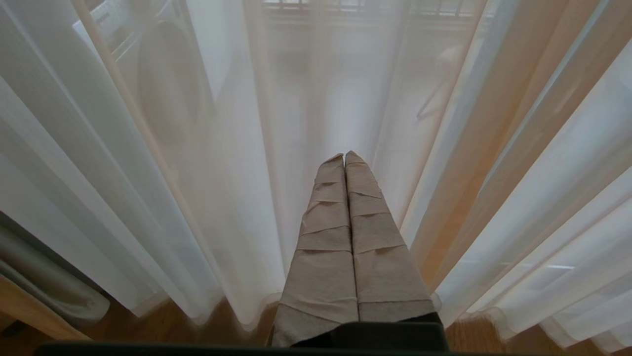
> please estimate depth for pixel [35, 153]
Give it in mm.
It's about 627 millimetres away.
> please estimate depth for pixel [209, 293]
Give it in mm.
It's about 1090 millimetres away.
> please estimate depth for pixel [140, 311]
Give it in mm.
It's about 1099 millimetres away.
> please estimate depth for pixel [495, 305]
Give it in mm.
It's about 1049 millimetres away.
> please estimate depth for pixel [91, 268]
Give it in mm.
It's about 925 millimetres away.
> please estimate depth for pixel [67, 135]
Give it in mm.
It's about 605 millimetres away.
